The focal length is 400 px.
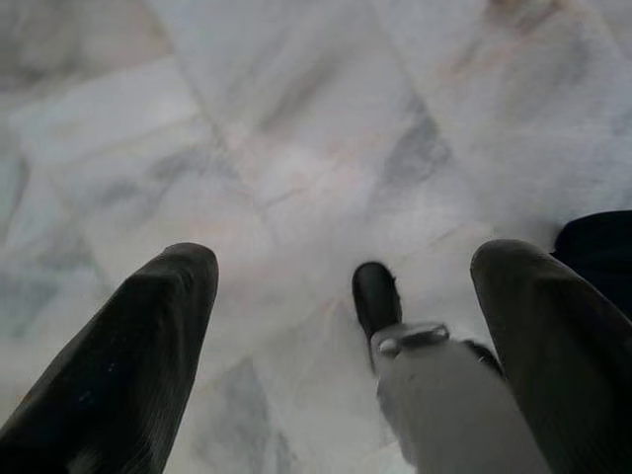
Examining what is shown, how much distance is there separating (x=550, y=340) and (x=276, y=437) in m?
0.66

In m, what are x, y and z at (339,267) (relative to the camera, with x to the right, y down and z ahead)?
(0.031, 0.046, 0.646)

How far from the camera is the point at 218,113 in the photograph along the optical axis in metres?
0.67

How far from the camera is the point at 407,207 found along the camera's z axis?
646 millimetres

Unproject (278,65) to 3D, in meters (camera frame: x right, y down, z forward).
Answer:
(-0.067, -0.284, 0.663)

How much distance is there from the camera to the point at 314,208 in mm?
651

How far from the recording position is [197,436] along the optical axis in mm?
651

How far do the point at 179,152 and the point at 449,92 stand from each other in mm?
453

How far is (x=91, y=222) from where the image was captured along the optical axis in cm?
67.2

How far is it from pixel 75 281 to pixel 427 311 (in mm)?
580

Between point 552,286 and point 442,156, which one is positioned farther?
point 442,156

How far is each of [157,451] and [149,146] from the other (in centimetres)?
67.9

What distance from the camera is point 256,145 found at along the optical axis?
2.164ft

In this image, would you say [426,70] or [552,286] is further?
[426,70]

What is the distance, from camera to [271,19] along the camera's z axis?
2.186 ft

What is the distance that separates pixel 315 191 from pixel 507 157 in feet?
1.02

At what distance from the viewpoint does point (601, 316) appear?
0.07 m

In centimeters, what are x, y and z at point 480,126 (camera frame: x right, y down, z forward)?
(25.8, -17.9, 64.8)

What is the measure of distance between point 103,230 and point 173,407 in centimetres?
68.4

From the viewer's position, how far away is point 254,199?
2.152 ft

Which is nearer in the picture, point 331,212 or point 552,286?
point 552,286
